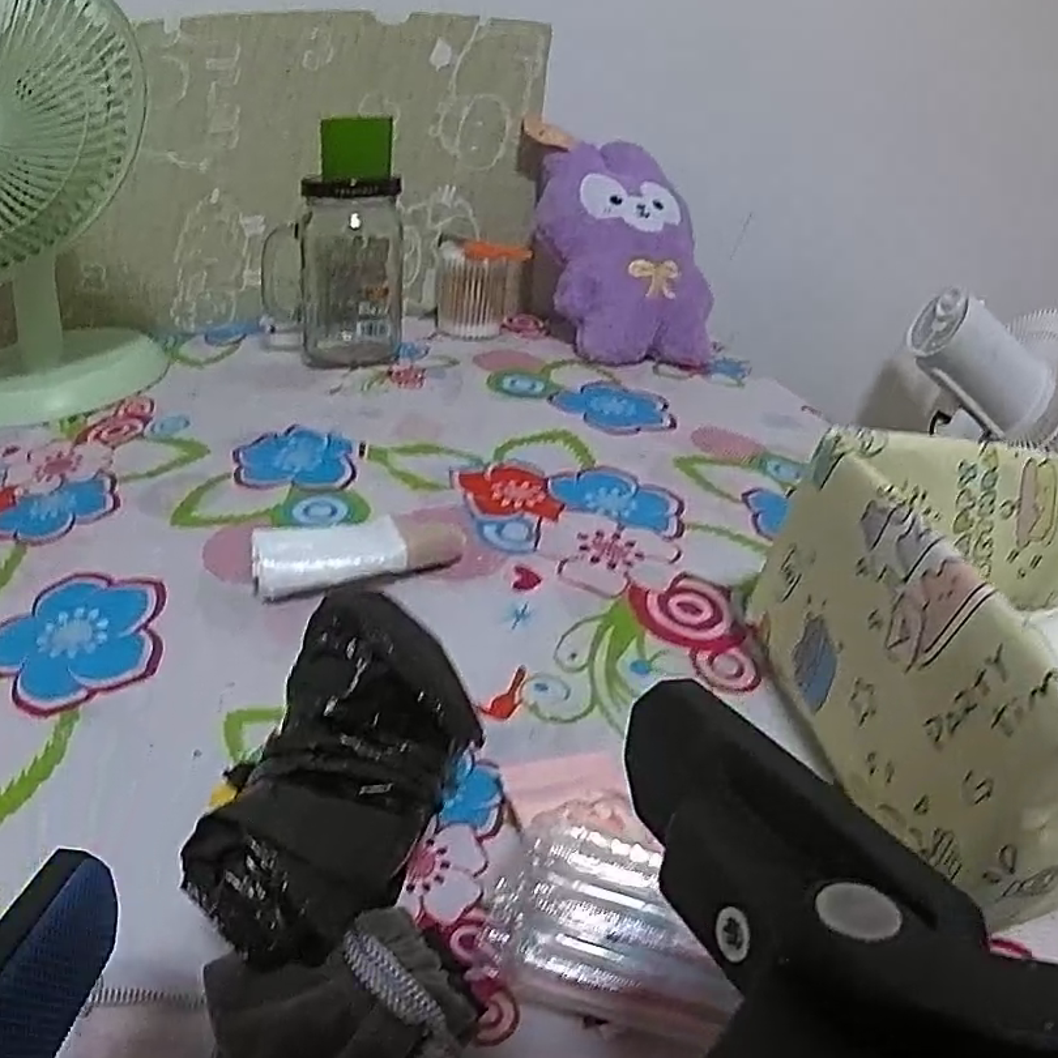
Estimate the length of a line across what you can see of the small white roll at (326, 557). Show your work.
Physical size ≈ 9.5 cm
Endpoints: (250, 568), (466, 539)
Size in the image = √((466 - 250)² + (568 - 539)²) = 218 px
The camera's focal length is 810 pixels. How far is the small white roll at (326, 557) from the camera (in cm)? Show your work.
Depth = focal length × physical size / size in the image = 810 × 9.5 / 218 = 35.3 cm
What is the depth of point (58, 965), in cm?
8.8
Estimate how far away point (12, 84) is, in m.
0.33
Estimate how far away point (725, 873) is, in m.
0.07
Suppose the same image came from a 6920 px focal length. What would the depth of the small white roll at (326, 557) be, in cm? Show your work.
Depth = focal length × physical size / size in the image = 6920 × 9.5 / 218 = 301.6 cm
